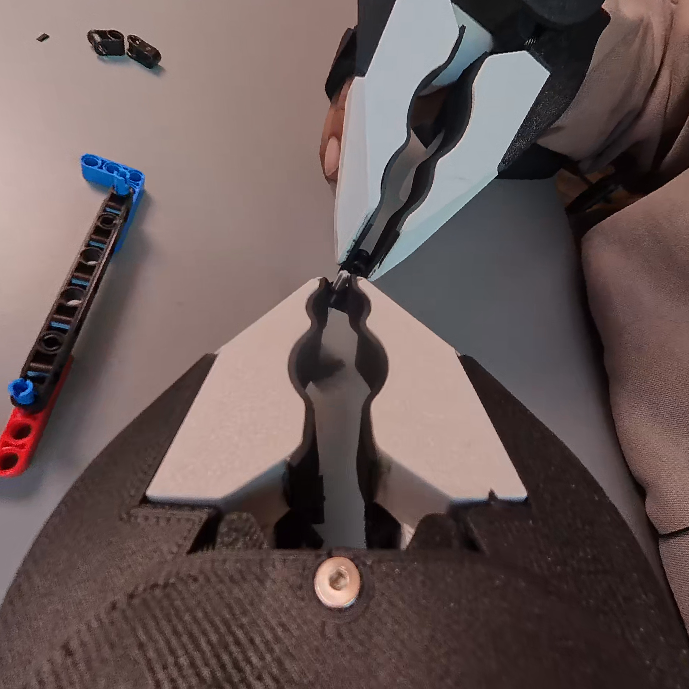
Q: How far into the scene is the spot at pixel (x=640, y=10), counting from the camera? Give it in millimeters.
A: ~228 mm
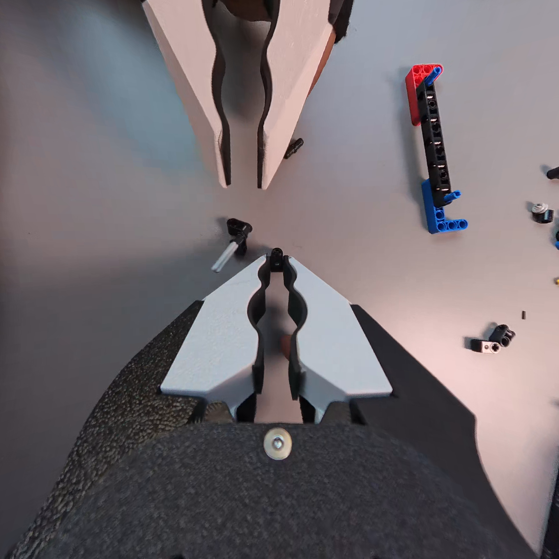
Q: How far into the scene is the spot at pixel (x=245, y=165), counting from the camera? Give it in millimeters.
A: ~159 mm
